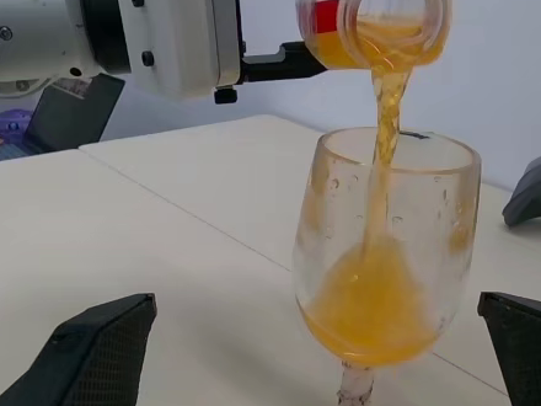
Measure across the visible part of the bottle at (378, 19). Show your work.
Physical span ≈ 6.0 cm
Endpoints: (298, 19), (449, 19)
Span in pixels = 449 - 298 = 151 px
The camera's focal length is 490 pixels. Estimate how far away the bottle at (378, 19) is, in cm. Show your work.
Distance = focal length · physical span / span in pixels = 490 · 6.0 / 151 = 19.5 cm
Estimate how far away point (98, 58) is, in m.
0.232
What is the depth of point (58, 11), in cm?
21.4
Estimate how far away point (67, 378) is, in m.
0.065
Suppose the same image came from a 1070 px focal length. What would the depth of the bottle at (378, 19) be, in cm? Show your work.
Distance = focal length · physical span / span in pixels = 1070 · 6.0 / 151 = 42.5 cm
